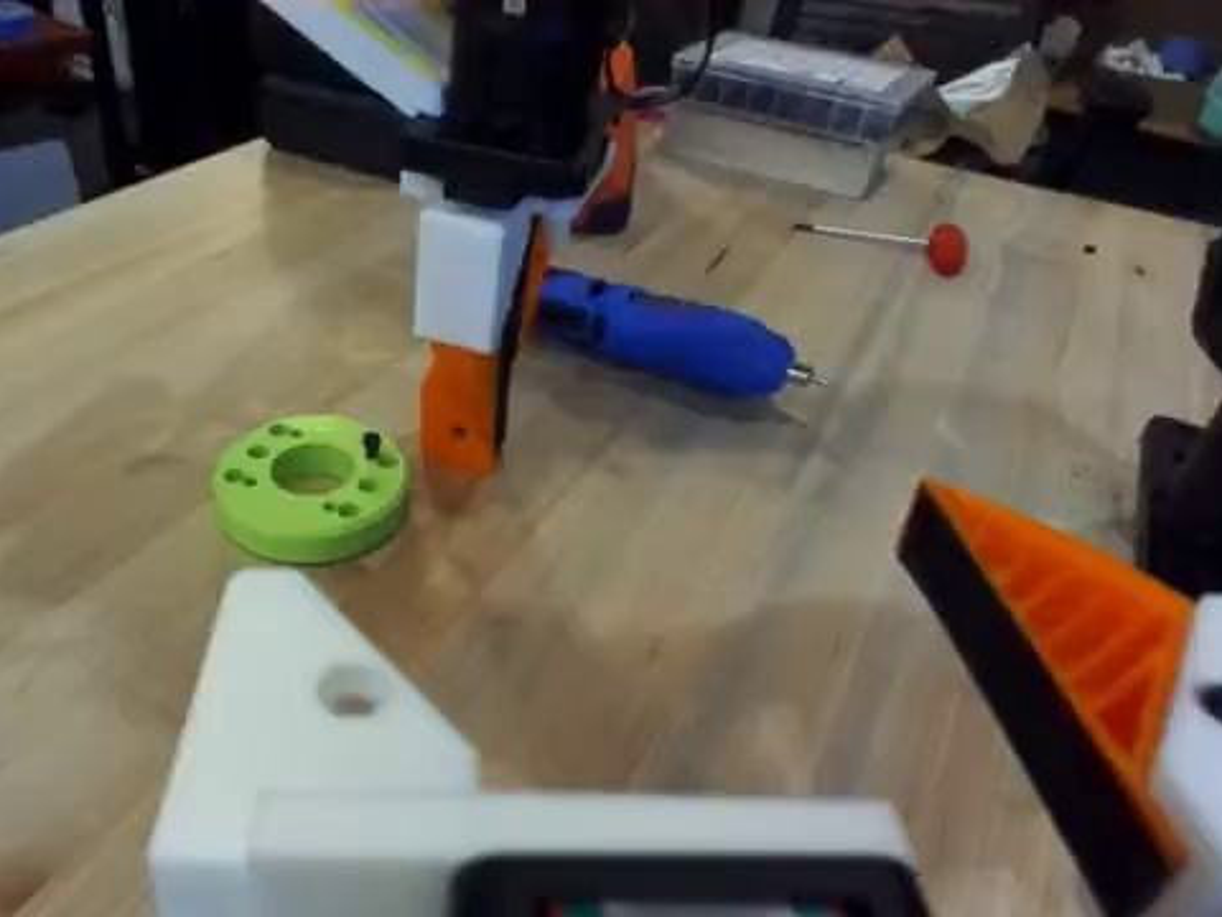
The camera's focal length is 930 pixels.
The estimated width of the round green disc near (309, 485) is 0.09 m.
